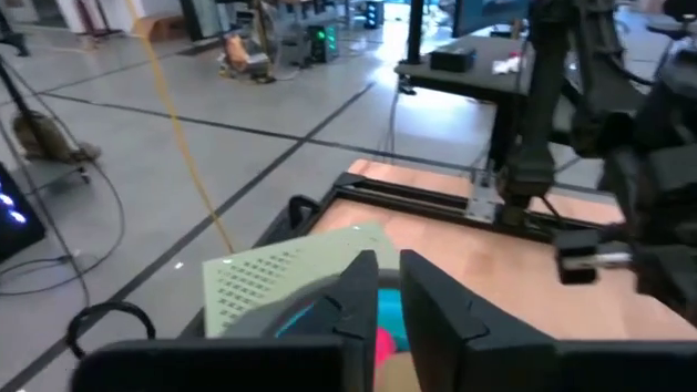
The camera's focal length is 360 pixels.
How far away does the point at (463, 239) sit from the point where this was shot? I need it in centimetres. That's 68.8 centimetres.
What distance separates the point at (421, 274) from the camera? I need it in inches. Around 3.4 inches.
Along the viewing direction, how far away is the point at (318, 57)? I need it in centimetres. The camera is 512.9 centimetres from the point at (318, 57).
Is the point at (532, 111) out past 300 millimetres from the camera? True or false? true
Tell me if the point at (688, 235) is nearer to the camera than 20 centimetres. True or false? false
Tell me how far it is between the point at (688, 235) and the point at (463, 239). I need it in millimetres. Just about 430 millimetres.
